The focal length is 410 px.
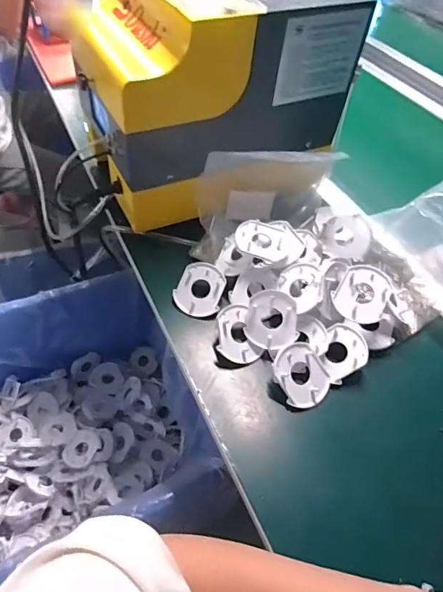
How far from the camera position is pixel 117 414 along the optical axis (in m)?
0.83

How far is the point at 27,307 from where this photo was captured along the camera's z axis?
70.7 centimetres

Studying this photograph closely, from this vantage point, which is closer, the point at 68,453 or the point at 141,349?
the point at 68,453

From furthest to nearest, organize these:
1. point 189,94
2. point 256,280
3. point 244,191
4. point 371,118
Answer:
1. point 371,118
2. point 244,191
3. point 256,280
4. point 189,94

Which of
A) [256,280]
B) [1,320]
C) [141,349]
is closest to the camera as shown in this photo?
[256,280]

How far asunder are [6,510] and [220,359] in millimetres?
499

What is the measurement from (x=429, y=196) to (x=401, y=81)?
3.077ft

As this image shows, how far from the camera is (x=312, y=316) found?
19.56 inches

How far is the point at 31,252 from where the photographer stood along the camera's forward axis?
118.6 cm

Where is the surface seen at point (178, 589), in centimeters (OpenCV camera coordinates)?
(-2.9, 19.5, 27.6)

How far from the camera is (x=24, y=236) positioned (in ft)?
5.27

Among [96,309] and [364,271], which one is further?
[96,309]

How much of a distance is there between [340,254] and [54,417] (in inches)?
23.87

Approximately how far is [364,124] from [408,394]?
3.342ft

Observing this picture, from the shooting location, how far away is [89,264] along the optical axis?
1.24 meters

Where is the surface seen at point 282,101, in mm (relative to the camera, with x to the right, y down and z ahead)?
(78, -252, 535)

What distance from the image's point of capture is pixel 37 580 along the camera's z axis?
0.25 m

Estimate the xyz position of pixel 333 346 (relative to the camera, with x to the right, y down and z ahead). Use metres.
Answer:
(0.134, 0.060, 0.502)

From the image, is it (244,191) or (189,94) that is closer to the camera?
(189,94)

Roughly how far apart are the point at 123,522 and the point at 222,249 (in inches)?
14.27

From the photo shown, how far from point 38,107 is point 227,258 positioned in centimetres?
115.5

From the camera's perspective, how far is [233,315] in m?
0.50

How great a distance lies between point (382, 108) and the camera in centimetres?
121.4
